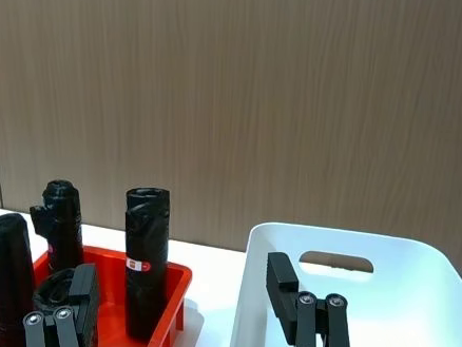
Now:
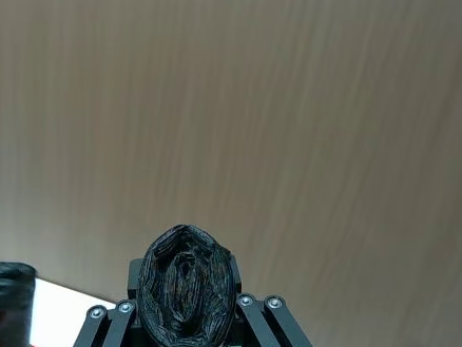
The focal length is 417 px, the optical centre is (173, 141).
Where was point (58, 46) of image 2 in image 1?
[148, 29]
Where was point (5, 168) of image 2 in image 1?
[107, 140]
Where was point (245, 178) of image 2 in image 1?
[316, 114]
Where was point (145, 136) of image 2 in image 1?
[227, 92]
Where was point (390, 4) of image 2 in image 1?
out of view
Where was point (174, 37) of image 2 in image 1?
[245, 5]
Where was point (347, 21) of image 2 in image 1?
out of view
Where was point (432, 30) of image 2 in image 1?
out of view
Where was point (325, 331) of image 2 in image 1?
hidden
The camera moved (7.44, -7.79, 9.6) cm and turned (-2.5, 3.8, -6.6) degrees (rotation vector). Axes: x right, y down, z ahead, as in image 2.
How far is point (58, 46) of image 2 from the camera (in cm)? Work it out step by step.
In image 1: (148, 29)
Lens distortion: small
With the camera's turn undone = (148, 29) rotated by (2.5, -3.8, 6.6) degrees = (134, 5)
Parallax in x = 134 − 58 = 76 px
Pixels from centre = 134 − 173 = -39 px
Depth = (focal length × move right − pixels from centre × move ahead) ÷ parallax = (417 × 7.44 − (-39) × 9.6) ÷ 76 = (3102.48 − (-374.4)) ÷ 76 = 3476.88 ÷ 76 = 45.7 cm
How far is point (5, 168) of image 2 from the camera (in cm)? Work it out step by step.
In image 1: (107, 140)
Lens distortion: small
With the camera's turn undone = (107, 140) rotated by (2.5, -3.8, 6.6) degrees = (80, 112)
Parallax in x = 80 − 5 = 75 px
Pixels from centre = 80 − 173 = -93 px
Depth = (focal length × move right − pixels from centre × move ahead) ÷ parallax = (417 × 7.44 − (-93) × 9.6) ÷ 75 = (3102.48 − (-892.8)) ÷ 75 = 3995.28 ÷ 75 = 53.3 cm
